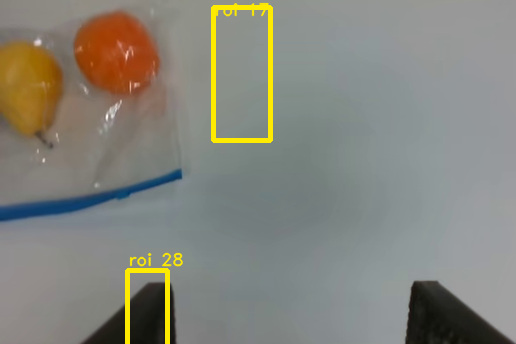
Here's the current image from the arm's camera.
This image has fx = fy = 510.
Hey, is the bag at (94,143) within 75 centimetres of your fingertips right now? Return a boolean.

true

